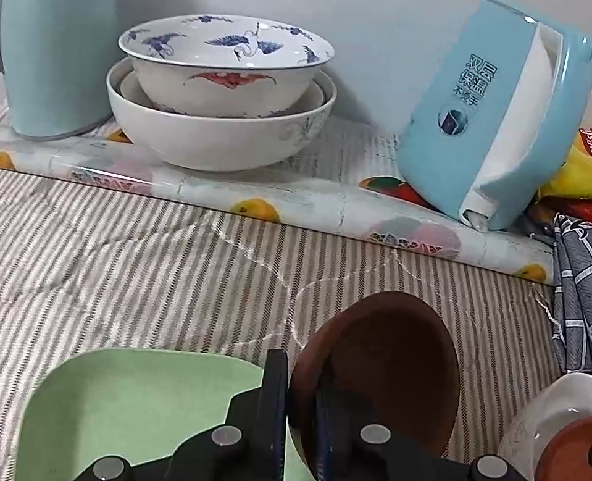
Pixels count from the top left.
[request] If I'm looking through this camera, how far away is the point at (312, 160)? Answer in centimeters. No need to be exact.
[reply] 36
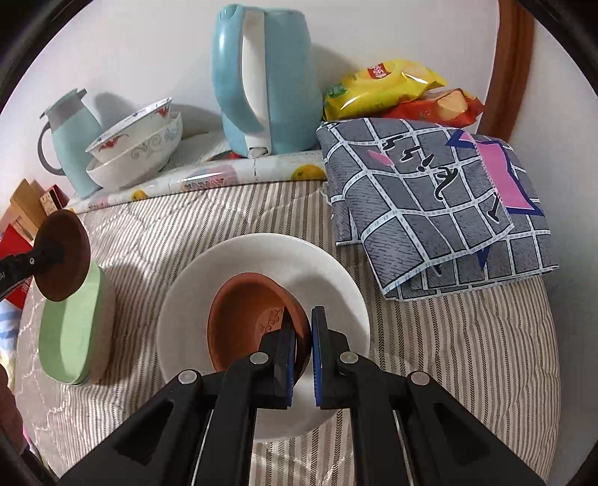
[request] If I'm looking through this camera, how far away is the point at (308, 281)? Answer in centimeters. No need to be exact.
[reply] 14
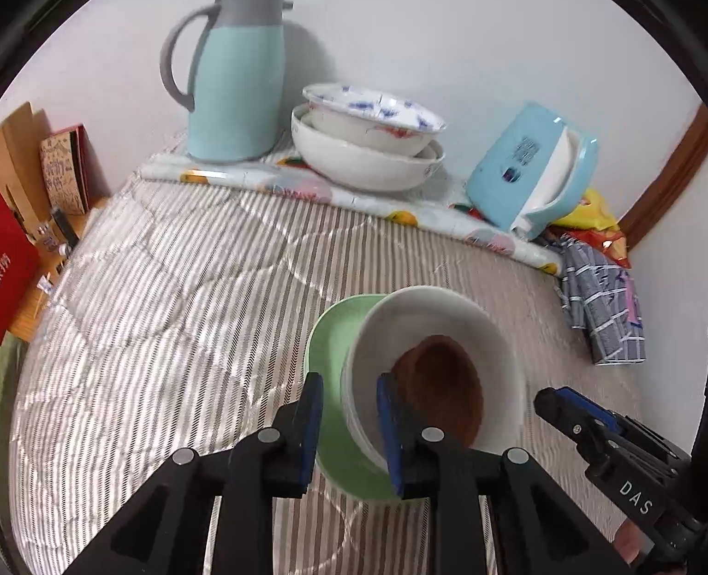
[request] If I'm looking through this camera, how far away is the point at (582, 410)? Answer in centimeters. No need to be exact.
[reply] 11
